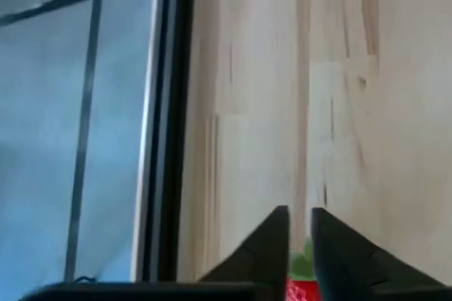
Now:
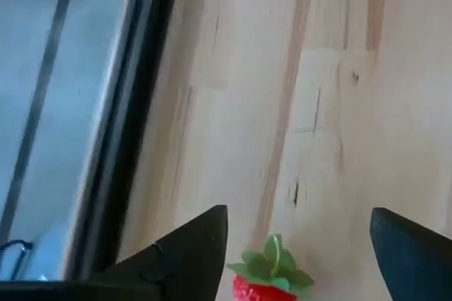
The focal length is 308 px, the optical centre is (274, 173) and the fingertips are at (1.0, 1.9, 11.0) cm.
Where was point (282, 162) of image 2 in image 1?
[308, 170]
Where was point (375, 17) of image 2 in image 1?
[371, 23]
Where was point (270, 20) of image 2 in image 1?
[276, 42]
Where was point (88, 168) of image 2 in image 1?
[141, 199]
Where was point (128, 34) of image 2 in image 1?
[158, 67]
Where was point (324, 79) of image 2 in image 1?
[334, 88]
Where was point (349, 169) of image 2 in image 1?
[370, 169]
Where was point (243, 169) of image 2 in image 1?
[273, 182]
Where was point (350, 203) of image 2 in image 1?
[375, 201]
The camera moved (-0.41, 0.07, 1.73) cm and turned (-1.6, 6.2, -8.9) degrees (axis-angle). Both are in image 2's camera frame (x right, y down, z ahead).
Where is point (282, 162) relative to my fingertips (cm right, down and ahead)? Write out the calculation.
In image 1: (308, 170)
Lens distortion: small
With the camera's turn undone = (308, 170) rotated by (1.6, -6.2, 8.9) degrees = (275, 164)
Disparity in x = 275 - 282 = -7 px, too small to triangulate
Depth ≈ 17.4 cm
Right of the camera = (x - centre x) · depth / focal length = (282 - 274) · 17.4 / 308 = 0.5 cm
Down from the camera = (y - centre y) · depth / focal length = (162 - 173) · 17.4 / 308 = -0.6 cm
Offset = (right, down, depth) - fingertips = (0.5, -0.6, 17.4) - (1.0, 1.9, 11.0) = (-0.5, -2.5, 6.4) cm
Would closing now pinch that exact spot? no
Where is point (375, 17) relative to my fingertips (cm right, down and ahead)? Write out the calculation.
In image 1: (371, 23)
Lens distortion: small
With the camera's turn undone = (371, 23) rotated by (1.6, -6.2, 8.9) degrees = (359, 31)
Disparity in x = 359 - 375 = -16 px
Pixels from centre = 359 - 274 = 85 px
Depth = (focal length · move right - pixels from centre · move ahead) / disparity = (308 · (-0.41) - 85 · 1.73) / (-16) = (-126.28 - 147.05) / (-16) = -273.33 / (-16) = 17.1 cm
Right of the camera = (x - centre x) · depth / focal length = (375 - 274) · 17.1 / 308 = 5.6 cm
Down from the camera = (y - centre y) · depth / focal length = (17 - 173) · 17.1 / 308 = -8.7 cm
Offset = (right, down, depth) - fingertips = (5.6, -8.7, 17.1) - (1.0, 1.9, 11.0) = (4.6, -10.6, 6.1) cm
Would closing now pinch that exact spot? no
